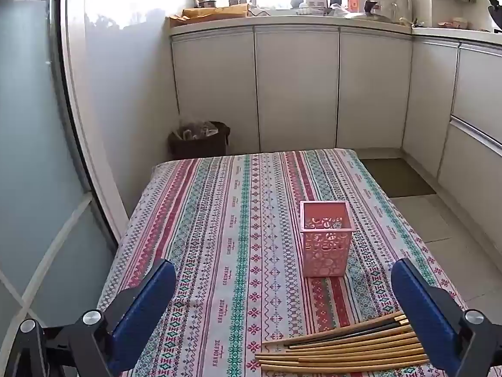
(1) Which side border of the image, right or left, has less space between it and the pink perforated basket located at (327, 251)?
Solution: right
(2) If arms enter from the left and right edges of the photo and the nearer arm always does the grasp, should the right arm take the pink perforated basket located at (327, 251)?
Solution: yes
